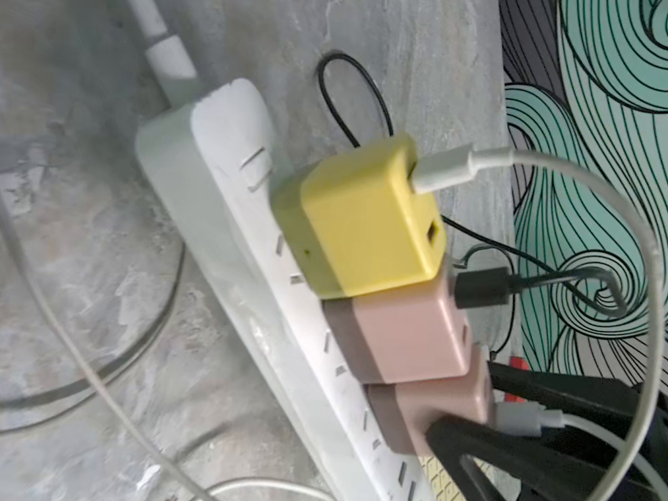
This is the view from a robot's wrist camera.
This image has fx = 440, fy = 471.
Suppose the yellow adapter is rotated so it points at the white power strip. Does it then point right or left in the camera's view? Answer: Left
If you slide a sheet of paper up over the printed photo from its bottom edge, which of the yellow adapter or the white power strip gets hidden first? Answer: The yellow adapter
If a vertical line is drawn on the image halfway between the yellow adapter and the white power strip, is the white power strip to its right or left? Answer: Left
